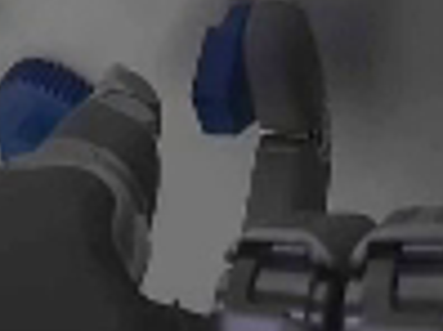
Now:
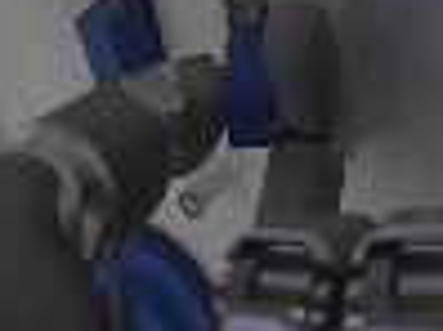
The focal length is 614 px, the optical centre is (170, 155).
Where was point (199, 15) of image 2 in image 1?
out of view
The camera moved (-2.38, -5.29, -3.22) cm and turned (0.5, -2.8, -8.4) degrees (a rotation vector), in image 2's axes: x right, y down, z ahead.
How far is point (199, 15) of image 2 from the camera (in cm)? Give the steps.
In image 1: out of view, so can't triangulate
Depth by eye ≈ 15.3 cm
